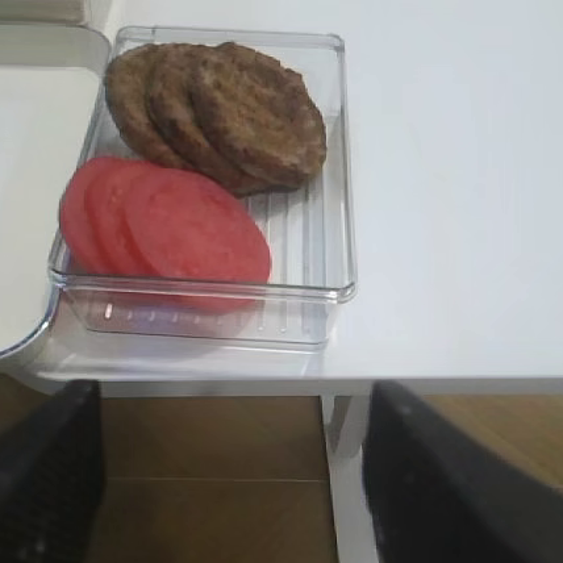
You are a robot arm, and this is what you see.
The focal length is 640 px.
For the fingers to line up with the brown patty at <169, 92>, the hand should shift 33 millimetres to the left.
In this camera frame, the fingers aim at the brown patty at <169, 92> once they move up.
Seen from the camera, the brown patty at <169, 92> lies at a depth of 329 millimetres.
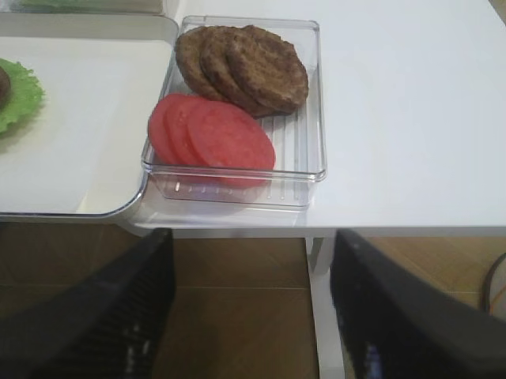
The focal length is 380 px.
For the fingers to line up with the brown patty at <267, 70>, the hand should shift 13 millimetres to the right.
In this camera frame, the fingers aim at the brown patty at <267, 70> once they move up.
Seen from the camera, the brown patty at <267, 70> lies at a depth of 345 millimetres.
